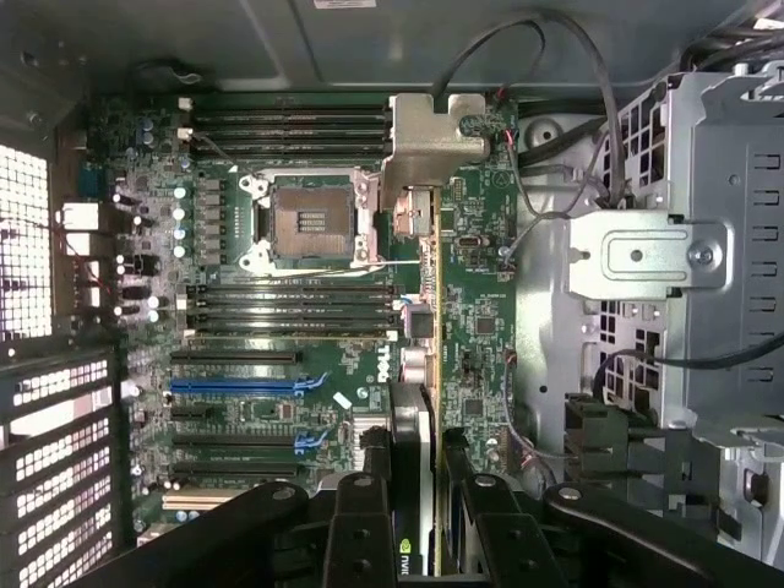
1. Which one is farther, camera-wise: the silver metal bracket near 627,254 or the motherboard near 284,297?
I'd go with the motherboard.
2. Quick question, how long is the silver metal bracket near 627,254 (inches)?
I make the silver metal bracket near 627,254 about 3.3 in.
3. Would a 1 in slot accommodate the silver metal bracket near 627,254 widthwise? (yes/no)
no
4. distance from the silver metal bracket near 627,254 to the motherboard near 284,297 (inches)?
It comes to 8.6 in.
